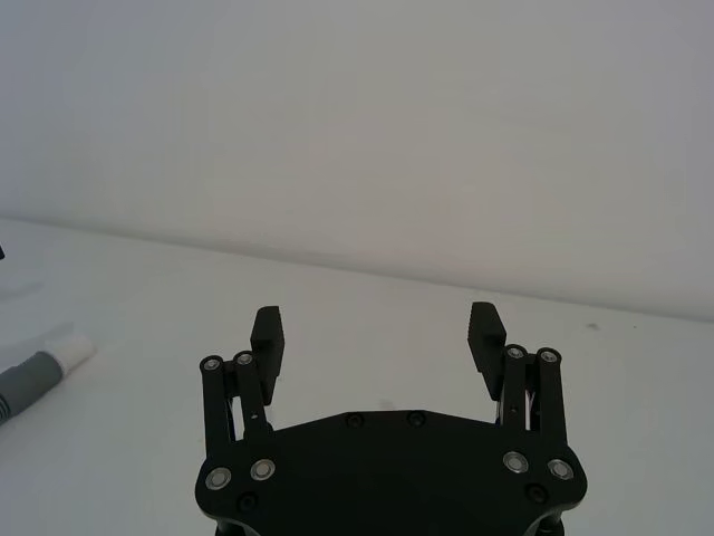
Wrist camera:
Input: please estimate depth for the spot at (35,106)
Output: Roughly 46.8 centimeters.
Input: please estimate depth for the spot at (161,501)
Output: Roughly 25.0 centimeters.
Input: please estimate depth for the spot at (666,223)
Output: Roughly 35.2 centimeters.
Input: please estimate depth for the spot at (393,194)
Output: Roughly 40.6 centimeters.
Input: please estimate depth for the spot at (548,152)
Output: Roughly 34.9 centimeters.
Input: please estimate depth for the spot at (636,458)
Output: Roughly 27.4 centimeters.
